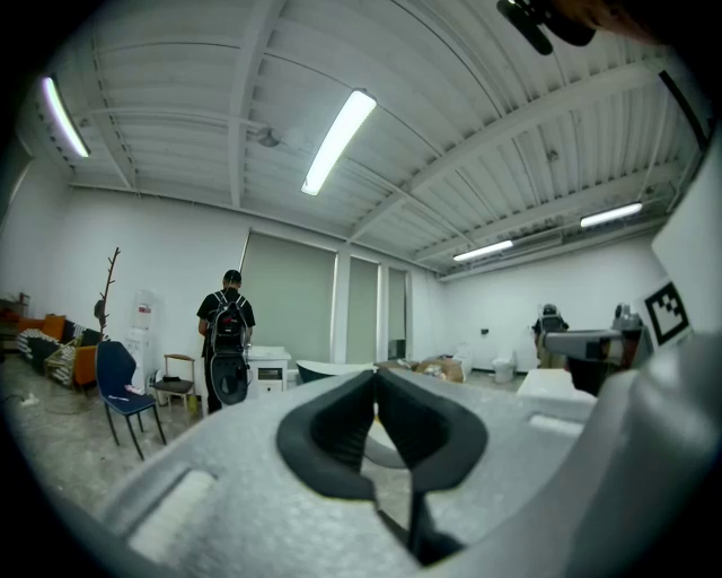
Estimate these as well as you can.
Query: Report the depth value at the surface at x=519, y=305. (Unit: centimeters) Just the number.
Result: 312.6
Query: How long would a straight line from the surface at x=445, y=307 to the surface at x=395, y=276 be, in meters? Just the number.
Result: 1.954
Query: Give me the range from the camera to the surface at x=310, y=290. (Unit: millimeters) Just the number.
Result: 2784
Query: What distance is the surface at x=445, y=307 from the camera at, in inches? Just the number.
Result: 186.2
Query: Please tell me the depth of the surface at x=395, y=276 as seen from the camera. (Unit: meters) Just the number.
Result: 4.006
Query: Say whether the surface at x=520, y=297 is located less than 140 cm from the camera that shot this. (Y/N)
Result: N.
